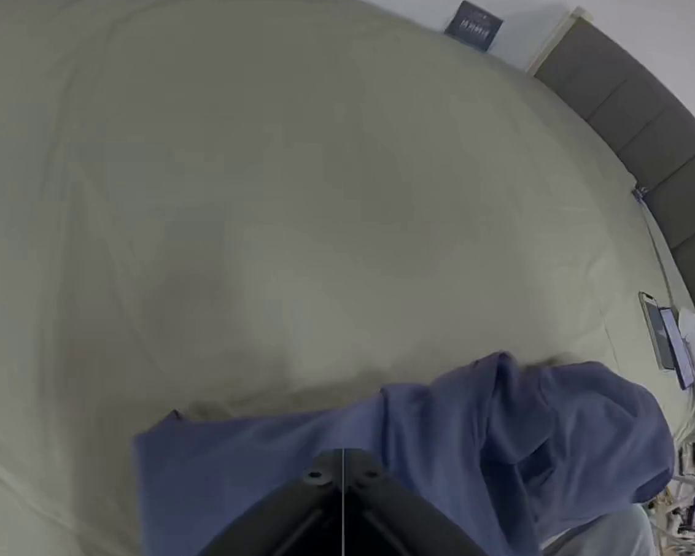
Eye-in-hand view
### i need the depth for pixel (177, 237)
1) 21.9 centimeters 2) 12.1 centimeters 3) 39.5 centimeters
1)

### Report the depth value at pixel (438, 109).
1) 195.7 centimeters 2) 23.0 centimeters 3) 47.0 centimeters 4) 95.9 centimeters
3)

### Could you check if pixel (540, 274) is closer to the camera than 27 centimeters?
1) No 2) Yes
1)

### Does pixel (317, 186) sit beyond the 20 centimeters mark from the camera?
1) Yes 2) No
1)

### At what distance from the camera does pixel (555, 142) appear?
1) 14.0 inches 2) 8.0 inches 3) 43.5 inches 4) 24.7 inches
4)

